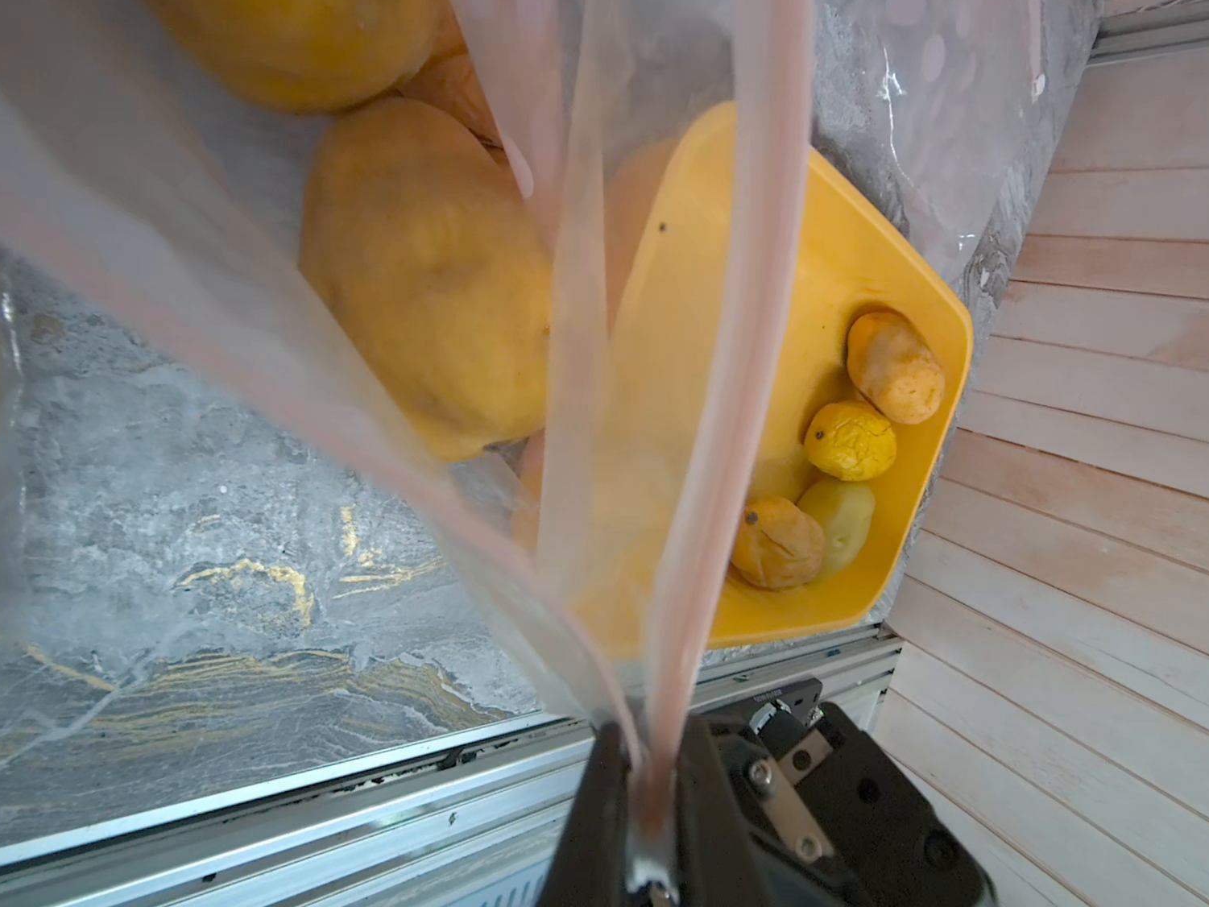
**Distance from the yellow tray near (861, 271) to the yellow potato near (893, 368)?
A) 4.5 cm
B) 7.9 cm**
B) 7.9 cm

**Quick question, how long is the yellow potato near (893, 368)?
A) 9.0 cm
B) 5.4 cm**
A) 9.0 cm

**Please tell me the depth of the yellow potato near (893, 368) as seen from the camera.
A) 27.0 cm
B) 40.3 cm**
B) 40.3 cm

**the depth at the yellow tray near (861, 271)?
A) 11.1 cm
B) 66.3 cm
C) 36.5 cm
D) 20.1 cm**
C) 36.5 cm

